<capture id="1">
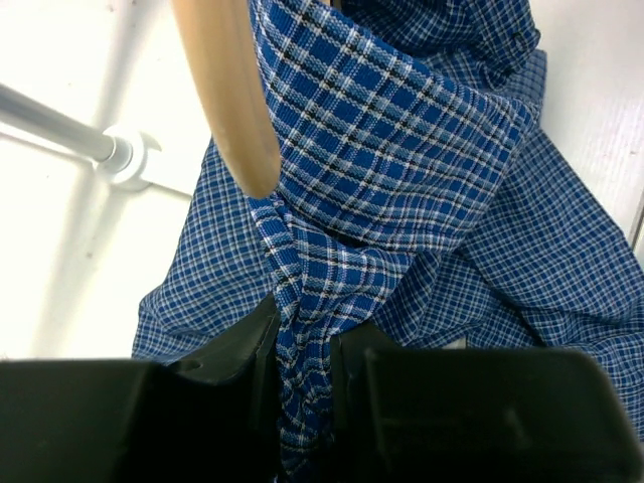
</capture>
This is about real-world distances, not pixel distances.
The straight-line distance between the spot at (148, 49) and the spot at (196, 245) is 281 millimetres.
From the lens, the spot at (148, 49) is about 396 millimetres away.
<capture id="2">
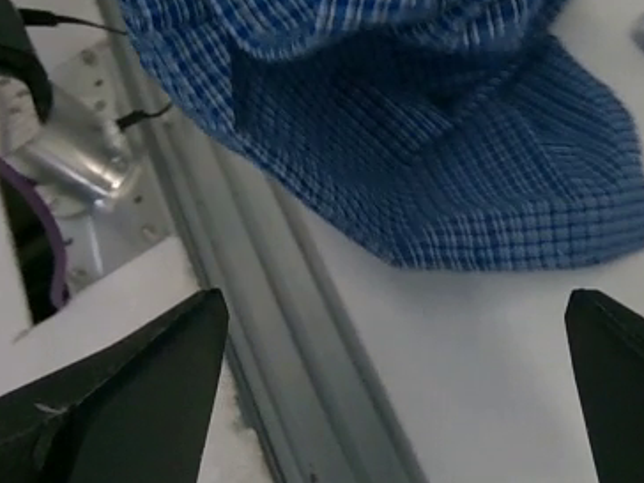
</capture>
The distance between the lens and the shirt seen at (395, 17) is 188 millimetres.
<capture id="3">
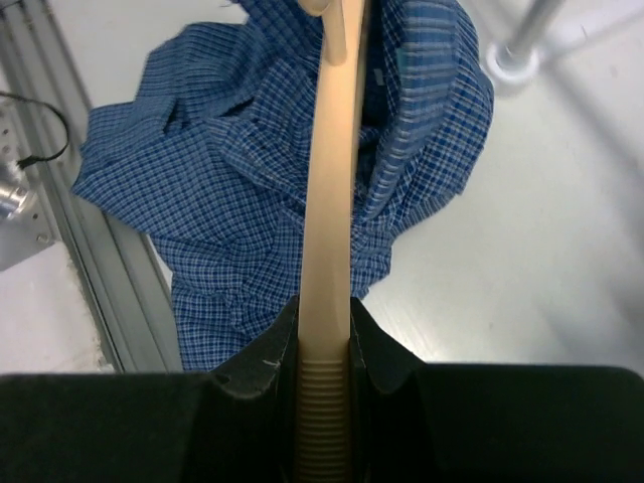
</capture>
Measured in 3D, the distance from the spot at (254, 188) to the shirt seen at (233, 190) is 21 millimetres.
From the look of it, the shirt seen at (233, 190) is 379 millimetres from the camera.
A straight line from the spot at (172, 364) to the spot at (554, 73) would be 521 millimetres long.
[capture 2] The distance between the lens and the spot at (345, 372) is 439 millimetres.
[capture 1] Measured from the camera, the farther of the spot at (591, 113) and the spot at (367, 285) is the spot at (591, 113).
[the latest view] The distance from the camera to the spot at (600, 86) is 428 millimetres.
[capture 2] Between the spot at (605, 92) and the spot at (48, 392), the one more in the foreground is the spot at (48, 392).
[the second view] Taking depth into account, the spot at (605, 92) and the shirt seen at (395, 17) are 266 millimetres apart.
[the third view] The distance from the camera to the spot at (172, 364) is 407 millimetres.
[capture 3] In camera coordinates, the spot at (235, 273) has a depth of 373 millimetres.
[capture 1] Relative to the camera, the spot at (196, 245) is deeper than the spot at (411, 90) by 118 millimetres.
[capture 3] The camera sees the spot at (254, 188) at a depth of 376 millimetres.
